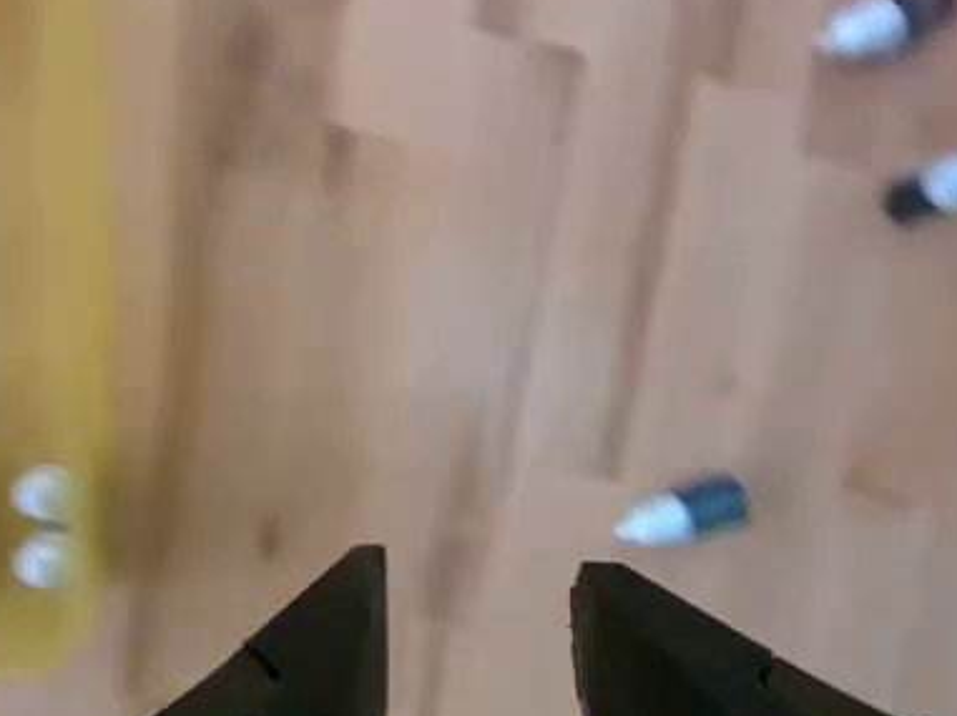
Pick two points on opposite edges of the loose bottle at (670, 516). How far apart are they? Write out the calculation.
Actual size ≈ 5.0 cm
Edge pixels: (617, 533), (747, 494)
Size in the image = √((747 − 617)² + (533 − 494)²) = 136 px
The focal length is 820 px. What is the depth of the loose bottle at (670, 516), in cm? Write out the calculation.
Depth = focal length × actual size ÷ size in the image = 820 × 5.0 ÷ 136 = 30.1 cm
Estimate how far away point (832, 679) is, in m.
0.326
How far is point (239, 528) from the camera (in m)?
0.305
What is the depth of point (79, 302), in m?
0.294
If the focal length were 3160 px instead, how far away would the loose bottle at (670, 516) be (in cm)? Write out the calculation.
Depth = focal length × actual size ÷ size in the image = 3160 × 5.0 ÷ 136 = 116.2 cm
